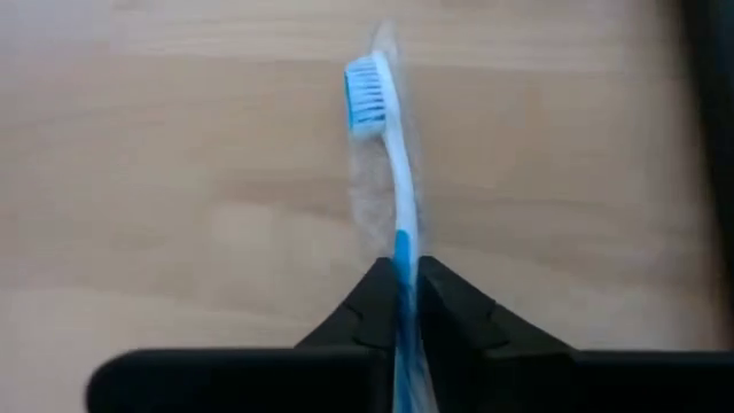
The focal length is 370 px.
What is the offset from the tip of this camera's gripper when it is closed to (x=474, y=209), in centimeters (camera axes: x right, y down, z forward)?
(2.3, -1.8, 0.9)

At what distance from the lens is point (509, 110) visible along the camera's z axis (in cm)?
12.8

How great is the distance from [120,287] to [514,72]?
0.15m

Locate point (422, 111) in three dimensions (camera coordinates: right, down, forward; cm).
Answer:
(1.9, -3.4, 13.1)

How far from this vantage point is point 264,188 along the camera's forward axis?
127 millimetres

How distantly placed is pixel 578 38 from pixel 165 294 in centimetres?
16.9

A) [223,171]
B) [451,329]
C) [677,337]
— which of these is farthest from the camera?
[223,171]

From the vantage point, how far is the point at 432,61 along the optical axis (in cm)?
13.8

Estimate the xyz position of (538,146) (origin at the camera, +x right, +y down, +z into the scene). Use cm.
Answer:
(5.6, -2.1, 12.3)

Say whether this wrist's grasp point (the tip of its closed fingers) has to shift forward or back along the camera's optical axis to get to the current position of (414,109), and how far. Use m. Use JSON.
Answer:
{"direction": "forward", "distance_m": 0.022}

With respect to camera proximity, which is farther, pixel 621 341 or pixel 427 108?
pixel 427 108

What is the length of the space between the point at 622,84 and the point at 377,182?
0.300 feet

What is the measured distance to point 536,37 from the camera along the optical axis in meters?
0.14

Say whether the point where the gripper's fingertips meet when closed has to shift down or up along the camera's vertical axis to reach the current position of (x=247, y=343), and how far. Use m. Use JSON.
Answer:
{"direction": "down", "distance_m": 0.022}

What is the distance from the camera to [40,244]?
0.13 m

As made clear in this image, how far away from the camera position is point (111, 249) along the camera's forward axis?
0.12 meters

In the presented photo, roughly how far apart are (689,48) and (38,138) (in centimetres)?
24.2

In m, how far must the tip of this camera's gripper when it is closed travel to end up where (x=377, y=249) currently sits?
0.01

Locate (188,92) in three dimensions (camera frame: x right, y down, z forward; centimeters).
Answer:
(-7.0, -4.5, 14.3)

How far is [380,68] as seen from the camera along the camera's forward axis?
5.00 inches

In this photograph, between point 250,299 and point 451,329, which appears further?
point 250,299

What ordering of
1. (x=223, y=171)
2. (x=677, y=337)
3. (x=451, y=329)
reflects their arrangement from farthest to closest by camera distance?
(x=223, y=171)
(x=677, y=337)
(x=451, y=329)

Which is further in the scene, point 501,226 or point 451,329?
point 501,226

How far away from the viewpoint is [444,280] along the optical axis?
0.09 metres

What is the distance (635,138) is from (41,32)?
0.790 feet

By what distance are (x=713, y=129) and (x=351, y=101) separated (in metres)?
0.11

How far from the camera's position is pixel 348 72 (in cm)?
12.6
